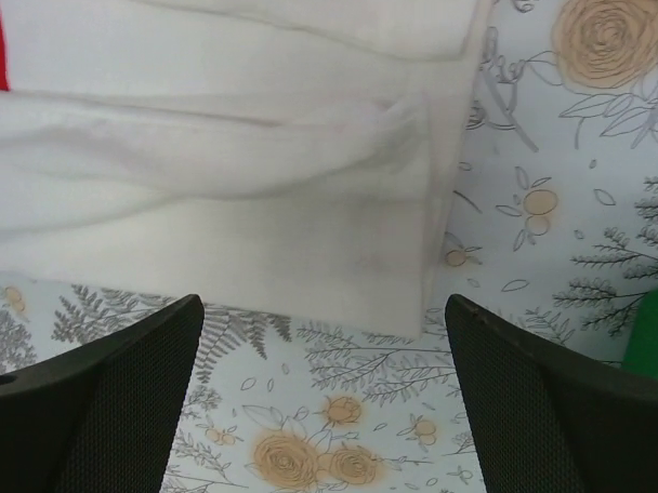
**Question:** distance from camera to the spot at pixel (9, 68) in cm? Roughly is fine.
**Answer:** 21

**Question:** How much greater is the camera distance to the spot at pixel (15, 226) than to the spot at pixel (121, 368) in cm? Roughly is fine.
**Answer:** 15

**Question:** is the spot at pixel (455, 56) closer than 12 centimetres to the camera
Yes or no?
**Answer:** no

**Question:** Estimate the camera's range to the spot at pixel (4, 65). (Unit: cm) Roughly is fine.
**Answer:** 21

